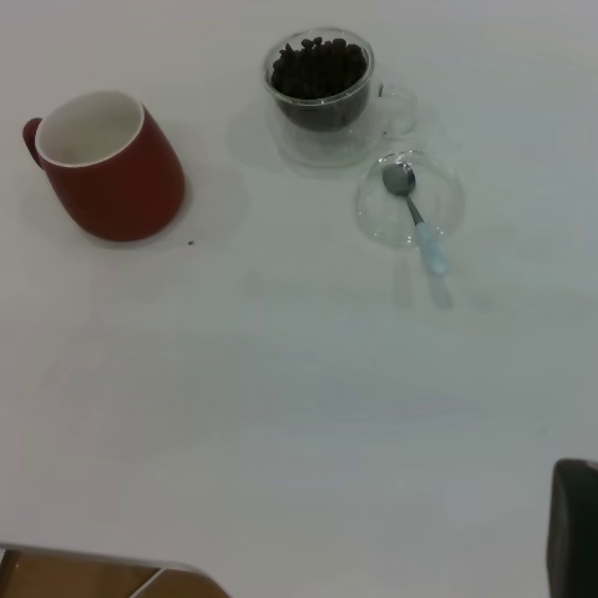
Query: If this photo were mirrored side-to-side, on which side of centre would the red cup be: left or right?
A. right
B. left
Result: A
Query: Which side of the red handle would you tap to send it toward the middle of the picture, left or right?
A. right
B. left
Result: B
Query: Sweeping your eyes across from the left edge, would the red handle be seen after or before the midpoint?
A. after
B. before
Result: B
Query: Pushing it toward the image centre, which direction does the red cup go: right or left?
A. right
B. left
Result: A
